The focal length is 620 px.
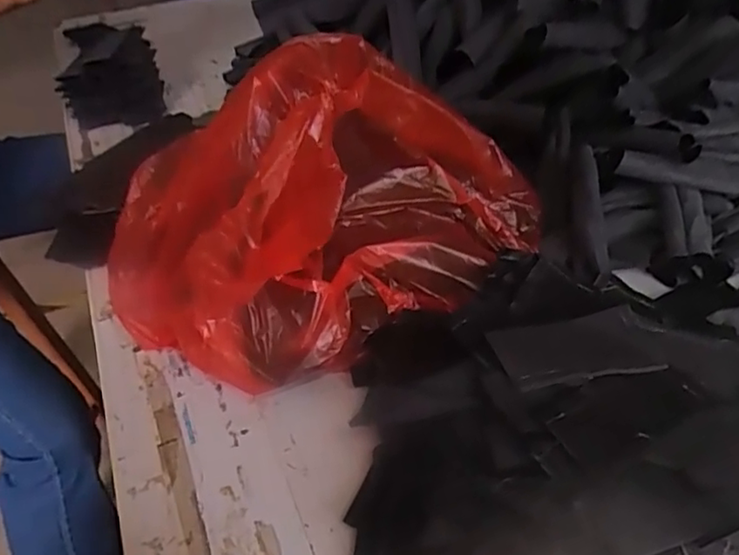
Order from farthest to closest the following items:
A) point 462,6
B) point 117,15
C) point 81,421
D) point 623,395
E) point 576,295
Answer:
point 117,15, point 81,421, point 462,6, point 576,295, point 623,395

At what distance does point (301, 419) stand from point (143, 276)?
6.79 inches

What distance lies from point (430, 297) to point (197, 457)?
215 mm

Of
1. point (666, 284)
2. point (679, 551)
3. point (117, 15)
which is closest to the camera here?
point (679, 551)

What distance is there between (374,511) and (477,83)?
17.35 inches

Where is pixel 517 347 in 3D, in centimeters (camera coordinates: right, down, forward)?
(10.0, 4.8, 41.8)

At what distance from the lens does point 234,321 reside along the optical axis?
0.476 m

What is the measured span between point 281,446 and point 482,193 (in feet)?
0.951

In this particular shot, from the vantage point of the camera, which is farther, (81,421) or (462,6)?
(81,421)

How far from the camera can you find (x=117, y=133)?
900mm

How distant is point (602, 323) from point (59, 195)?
2.451ft

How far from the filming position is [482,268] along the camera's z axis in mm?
507

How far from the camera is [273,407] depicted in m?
0.483

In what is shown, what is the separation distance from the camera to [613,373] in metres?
0.410

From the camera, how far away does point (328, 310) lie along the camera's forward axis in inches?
18.84

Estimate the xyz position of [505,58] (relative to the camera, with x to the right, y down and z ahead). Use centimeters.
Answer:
(13.5, -21.7, 61.2)

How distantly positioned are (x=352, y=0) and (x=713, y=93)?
1.291 ft

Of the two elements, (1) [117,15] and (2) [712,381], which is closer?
(2) [712,381]

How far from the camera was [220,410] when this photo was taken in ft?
1.580

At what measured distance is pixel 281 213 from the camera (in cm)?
40.4

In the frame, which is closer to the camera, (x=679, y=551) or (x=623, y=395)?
(x=679, y=551)

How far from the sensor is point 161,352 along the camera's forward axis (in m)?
0.534

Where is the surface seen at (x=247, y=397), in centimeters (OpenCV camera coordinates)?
(-9.6, 9.5, 48.5)
